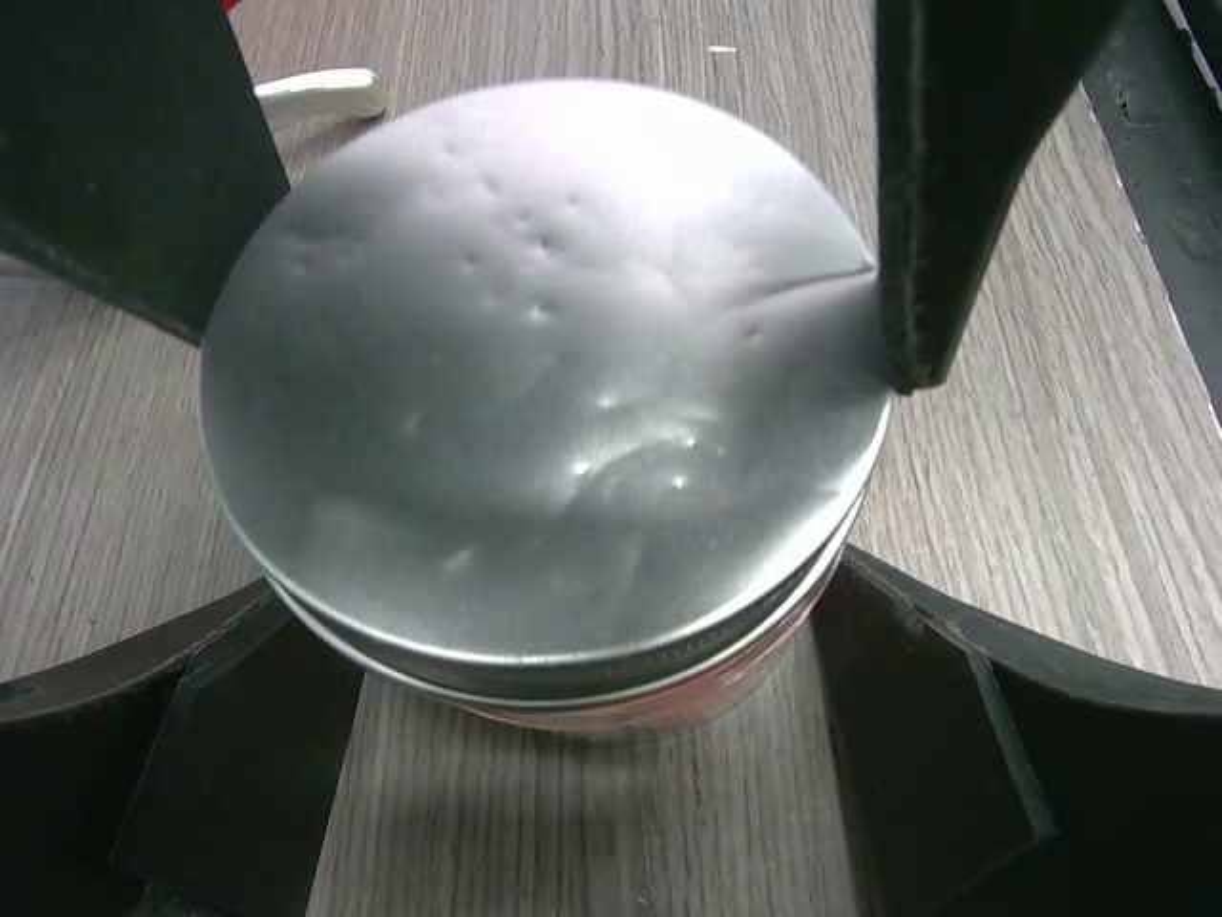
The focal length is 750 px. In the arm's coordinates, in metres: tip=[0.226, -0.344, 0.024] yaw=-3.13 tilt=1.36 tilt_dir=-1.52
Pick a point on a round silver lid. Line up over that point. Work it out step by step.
Round silver lid: pixel (545, 396)
Spot straight below the gripper: (596, 554)
Error right in the picture ≈ 0.007 m (measured in the arm's xy plane; from this camera angle, the point appears left of the landing spot)
Error up in the picture ≈ -0.009 m (measured in the arm's xy plane; from this camera angle, the point appears above the landing spot)
Picture right, in the arm's axes = (cos(yaw), sin(yaw)) = (cos(-3.13), sin(-3.13)) = (-1.000, -0.012)
Picture up, in the arm's axes = (-sin(yaw), cos(yaw)) = (0.012, -1.000)
Move = error right · picture right + error up · picture up = 0.007 · (-1.000, -0.012) + (-0.009) · (0.012, -1.000) = (-0.007, 0.009) m
Goal = tip + move = (0.226, -0.344) + (-0.007, 0.009) = (0.219, -0.335) m
Length of the move = √((-0.007)² + 0.009²) = 0.011 m
Lined up before the move (within 0.02 m)? 0.011 < 0.02, so yes
